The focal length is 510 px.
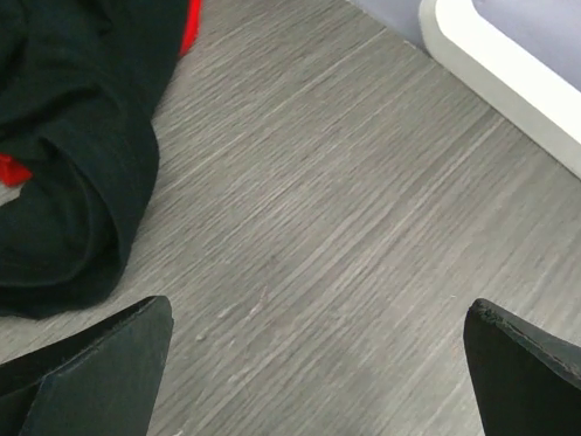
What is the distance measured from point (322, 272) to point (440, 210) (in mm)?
69

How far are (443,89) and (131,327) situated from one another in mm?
231

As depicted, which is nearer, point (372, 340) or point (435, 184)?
point (372, 340)

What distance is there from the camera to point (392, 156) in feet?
0.858

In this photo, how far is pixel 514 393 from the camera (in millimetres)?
106

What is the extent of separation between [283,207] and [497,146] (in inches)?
4.84

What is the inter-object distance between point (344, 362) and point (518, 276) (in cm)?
9.5

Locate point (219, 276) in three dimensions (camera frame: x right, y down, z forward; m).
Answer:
(-0.031, 0.026, 0.222)

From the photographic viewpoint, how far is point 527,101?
26.4 cm

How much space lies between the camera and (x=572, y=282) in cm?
23.0

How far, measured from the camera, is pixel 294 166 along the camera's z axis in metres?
0.254

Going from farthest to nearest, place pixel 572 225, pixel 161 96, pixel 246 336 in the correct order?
pixel 161 96 → pixel 572 225 → pixel 246 336

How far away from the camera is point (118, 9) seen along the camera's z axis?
25.5cm

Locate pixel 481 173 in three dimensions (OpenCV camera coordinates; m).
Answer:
(0.100, -0.023, 0.260)

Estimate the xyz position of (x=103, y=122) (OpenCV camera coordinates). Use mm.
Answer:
(-70, -36, 199)

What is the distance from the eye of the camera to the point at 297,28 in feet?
1.004

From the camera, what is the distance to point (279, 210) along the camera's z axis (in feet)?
0.790

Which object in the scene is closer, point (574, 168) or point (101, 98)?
point (101, 98)

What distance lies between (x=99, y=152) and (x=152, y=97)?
2.52 inches

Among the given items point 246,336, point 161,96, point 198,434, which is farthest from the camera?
point 161,96

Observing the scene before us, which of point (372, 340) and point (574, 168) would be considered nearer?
point (372, 340)

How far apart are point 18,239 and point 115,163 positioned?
5.5 cm

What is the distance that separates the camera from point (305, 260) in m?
0.229
